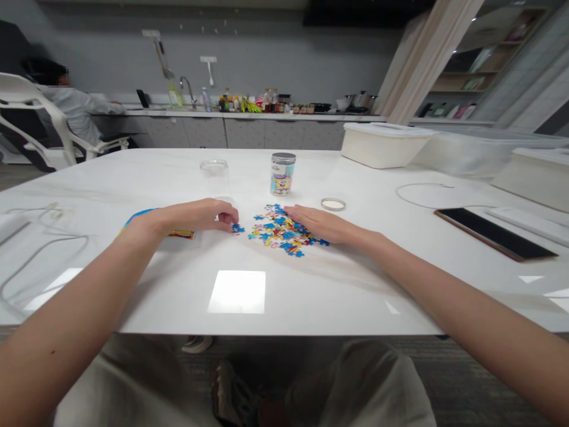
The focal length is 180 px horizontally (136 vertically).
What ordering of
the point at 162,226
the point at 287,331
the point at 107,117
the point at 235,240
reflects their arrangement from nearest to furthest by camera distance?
the point at 287,331
the point at 162,226
the point at 235,240
the point at 107,117

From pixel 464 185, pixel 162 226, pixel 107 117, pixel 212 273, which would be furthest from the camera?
pixel 107 117

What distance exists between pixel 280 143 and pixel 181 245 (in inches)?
79.09

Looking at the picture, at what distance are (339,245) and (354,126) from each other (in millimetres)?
663

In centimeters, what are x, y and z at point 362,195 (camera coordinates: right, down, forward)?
(19.7, -6.2, 49.4)

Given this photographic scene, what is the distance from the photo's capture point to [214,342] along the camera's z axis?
68.3cm

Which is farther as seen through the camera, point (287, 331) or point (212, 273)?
point (212, 273)

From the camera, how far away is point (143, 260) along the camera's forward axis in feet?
0.654

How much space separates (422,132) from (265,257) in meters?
0.674

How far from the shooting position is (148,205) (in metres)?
0.389

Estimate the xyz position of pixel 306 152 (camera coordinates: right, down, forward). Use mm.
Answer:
(91, -354, 827)

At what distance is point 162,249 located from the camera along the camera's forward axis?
0.286m

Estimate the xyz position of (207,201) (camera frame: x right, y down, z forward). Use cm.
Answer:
(-12.2, -2.5, 28.0)

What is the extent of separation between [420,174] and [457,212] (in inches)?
11.59

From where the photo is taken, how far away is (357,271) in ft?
0.908

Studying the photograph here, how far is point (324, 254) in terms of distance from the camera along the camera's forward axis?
0.299 metres

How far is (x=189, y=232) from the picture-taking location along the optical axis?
0.974ft

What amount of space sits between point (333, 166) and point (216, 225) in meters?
0.562

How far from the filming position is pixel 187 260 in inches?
10.56

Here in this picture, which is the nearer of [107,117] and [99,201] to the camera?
[99,201]

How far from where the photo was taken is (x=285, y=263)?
277mm

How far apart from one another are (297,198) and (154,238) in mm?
324
